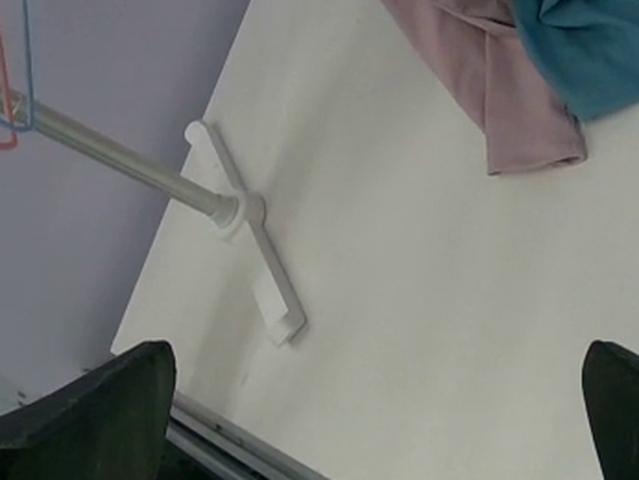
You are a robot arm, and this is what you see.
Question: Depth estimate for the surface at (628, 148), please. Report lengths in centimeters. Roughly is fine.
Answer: The depth is 47 cm.

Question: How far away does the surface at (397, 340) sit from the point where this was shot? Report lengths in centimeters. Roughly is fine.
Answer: About 57 cm.

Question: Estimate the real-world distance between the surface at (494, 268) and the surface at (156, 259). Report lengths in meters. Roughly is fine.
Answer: Best guess: 0.51 m.

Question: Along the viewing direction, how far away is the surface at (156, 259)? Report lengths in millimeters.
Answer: I'd say 911 mm.

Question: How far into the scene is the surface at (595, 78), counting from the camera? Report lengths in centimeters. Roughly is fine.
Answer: The camera is 48 cm from the surface at (595, 78).

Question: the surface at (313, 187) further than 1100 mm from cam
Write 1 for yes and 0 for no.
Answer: 0

